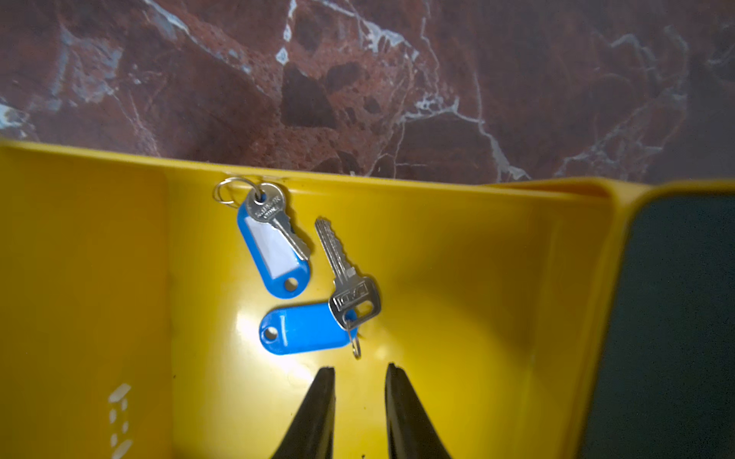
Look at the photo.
Approach-axis distance from fingertips to the blue tag at pixel (x=299, y=329), please. Use a full sentence. -> The remaining forward travel before the fingers are even with the blue tag at pixel (x=299, y=329) is 32 mm.
am i left of the blue tag at pixel (x=299, y=329)
True or false? -> false
